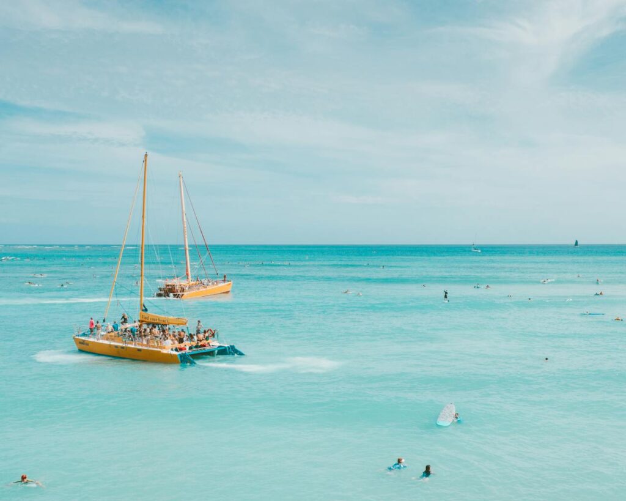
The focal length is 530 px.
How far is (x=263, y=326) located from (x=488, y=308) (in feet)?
105

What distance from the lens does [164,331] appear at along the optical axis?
139 feet

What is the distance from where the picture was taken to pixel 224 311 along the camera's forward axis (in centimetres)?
6706

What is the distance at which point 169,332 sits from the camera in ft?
139

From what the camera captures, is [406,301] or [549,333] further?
[406,301]

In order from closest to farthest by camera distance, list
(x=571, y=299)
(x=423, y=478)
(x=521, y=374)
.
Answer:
(x=423, y=478) < (x=521, y=374) < (x=571, y=299)

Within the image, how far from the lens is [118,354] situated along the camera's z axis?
1610 inches

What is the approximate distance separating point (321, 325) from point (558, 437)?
32.1 meters

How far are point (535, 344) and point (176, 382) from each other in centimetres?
3046

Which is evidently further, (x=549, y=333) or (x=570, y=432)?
(x=549, y=333)

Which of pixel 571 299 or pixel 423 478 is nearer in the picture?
pixel 423 478

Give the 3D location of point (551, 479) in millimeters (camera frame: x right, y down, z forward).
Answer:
(9802, 9413, 21688)

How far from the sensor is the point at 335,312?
6531 centimetres

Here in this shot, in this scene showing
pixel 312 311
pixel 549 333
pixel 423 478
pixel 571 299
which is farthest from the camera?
pixel 571 299

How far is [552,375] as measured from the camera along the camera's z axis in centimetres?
3578

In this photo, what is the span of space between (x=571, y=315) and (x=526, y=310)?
18.1 ft

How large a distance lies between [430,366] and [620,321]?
106 feet

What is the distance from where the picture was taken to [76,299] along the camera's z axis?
7794 centimetres

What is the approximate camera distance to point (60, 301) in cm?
7531

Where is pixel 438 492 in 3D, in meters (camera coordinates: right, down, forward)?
(4.92, 9.47, 20.67)

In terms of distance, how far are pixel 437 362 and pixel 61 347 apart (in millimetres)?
30979

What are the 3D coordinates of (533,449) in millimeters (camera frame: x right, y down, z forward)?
(10125, 9156, 24266)

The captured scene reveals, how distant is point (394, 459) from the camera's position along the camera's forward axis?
76.3ft
